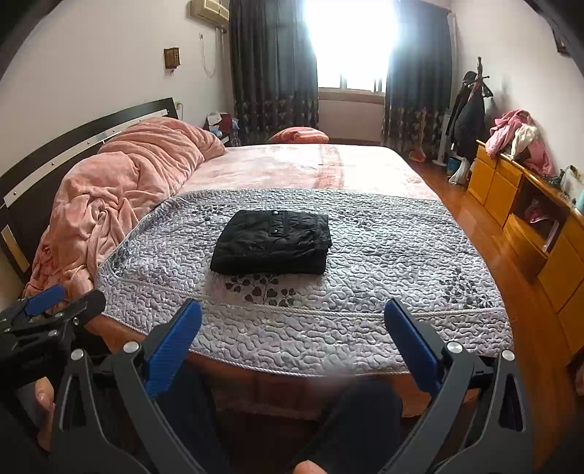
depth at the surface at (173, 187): 100.4 cm
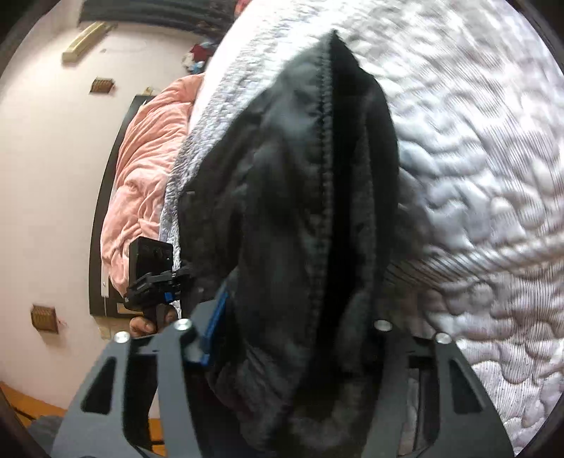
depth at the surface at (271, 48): 27.1 cm
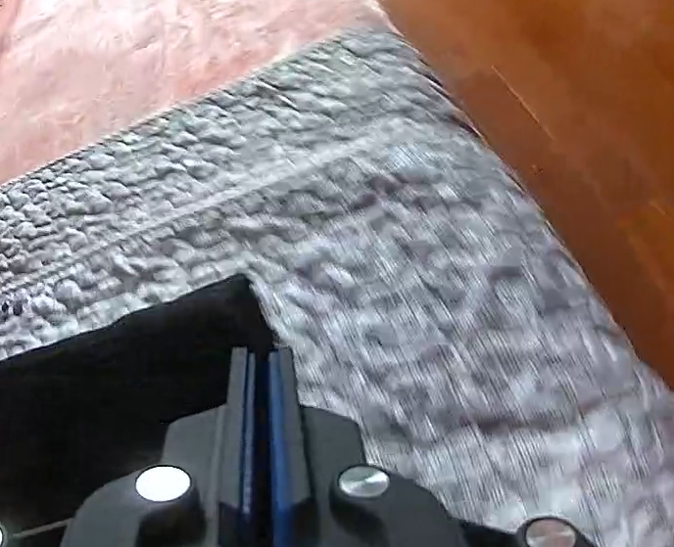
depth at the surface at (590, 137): 104.2 cm
